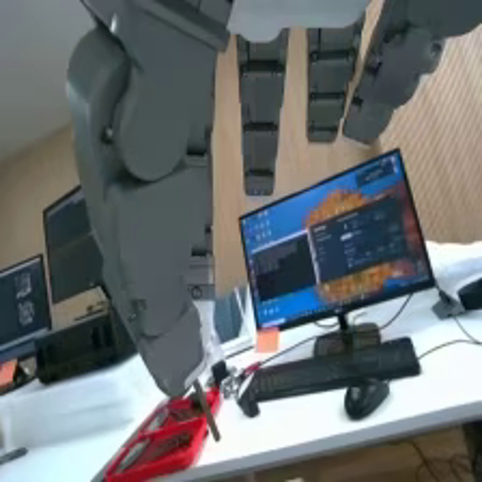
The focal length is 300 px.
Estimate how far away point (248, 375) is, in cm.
98.3
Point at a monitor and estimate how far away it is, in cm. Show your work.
Pixel: (351, 239)
Opposite edges: (247, 275), (416, 217)
Size in the image = sqrt((416 - 247)^2 + (275 - 217)^2) = 179 px
True size: about 54.3 cm
Distance from the camera = focal length * true size / size in the image = 300 * 54.3 / 179 = 91.0 cm
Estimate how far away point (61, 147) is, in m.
3.17
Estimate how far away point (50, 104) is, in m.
3.10
